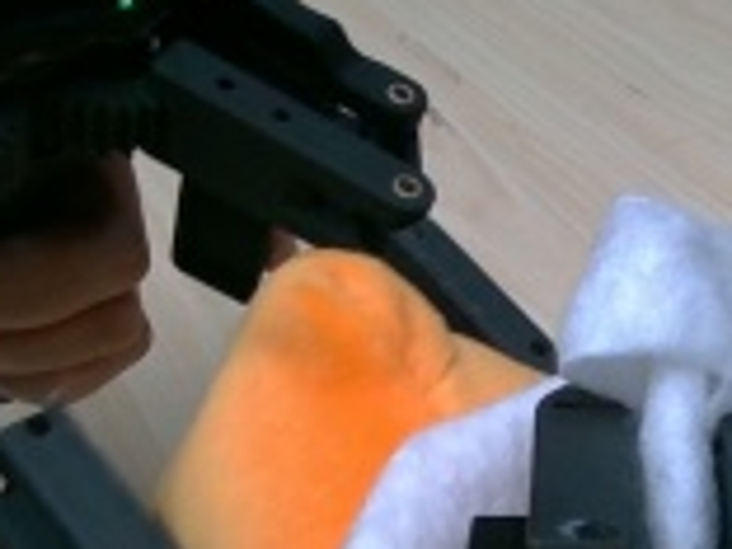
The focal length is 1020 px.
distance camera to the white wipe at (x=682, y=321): 4 inches.
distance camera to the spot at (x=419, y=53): 19 inches.
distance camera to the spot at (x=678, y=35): 19 inches.
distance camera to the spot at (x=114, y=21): 7 inches.
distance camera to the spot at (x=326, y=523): 4 inches.
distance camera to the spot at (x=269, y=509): 4 inches.
